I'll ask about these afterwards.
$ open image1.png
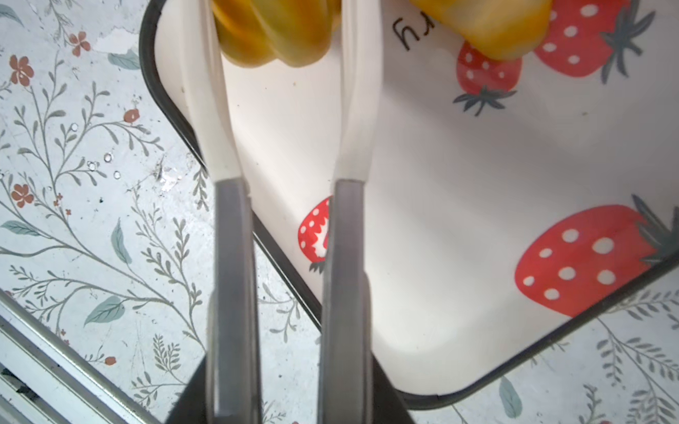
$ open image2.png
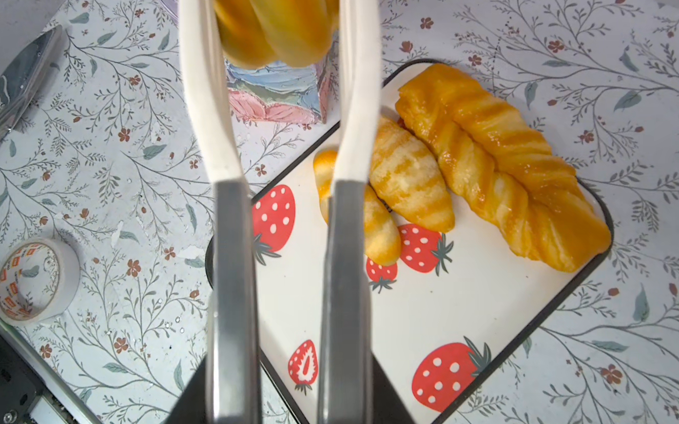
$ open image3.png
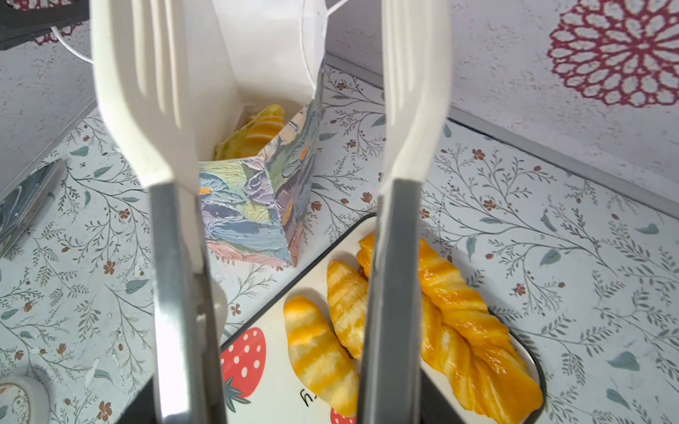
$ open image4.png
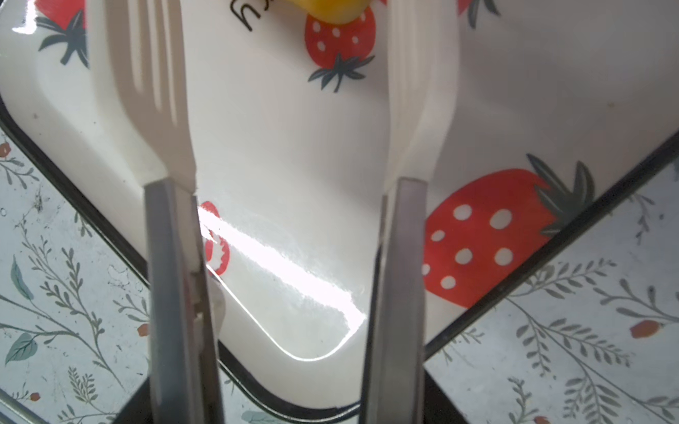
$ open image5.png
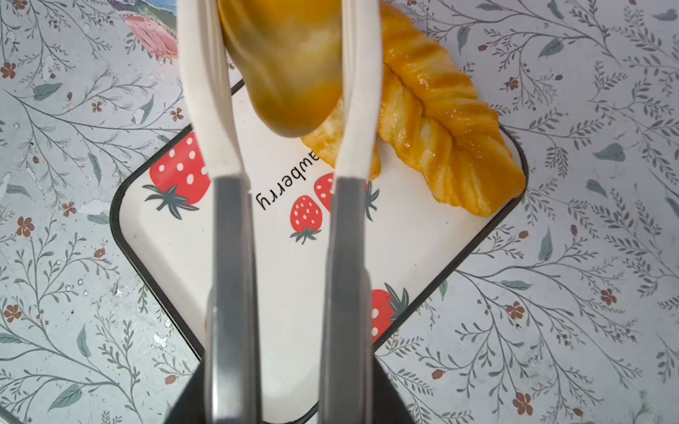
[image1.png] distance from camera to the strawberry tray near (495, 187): 7.9 inches
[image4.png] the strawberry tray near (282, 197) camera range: 6.8 inches
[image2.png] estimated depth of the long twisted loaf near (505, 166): 14.5 inches
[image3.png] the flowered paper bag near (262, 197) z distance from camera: 11.2 inches
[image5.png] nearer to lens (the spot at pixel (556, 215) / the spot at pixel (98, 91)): The spot at pixel (98, 91)
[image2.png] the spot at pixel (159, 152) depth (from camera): 16.1 inches
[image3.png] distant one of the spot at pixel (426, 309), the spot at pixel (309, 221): The spot at pixel (309, 221)
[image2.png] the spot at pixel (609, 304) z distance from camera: 15.0 inches
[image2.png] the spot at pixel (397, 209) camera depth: 14.6 inches
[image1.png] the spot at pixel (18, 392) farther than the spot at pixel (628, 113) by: 1.5 inches
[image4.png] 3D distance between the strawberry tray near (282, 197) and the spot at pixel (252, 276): 1.7 inches
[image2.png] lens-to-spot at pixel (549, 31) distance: 16.9 inches
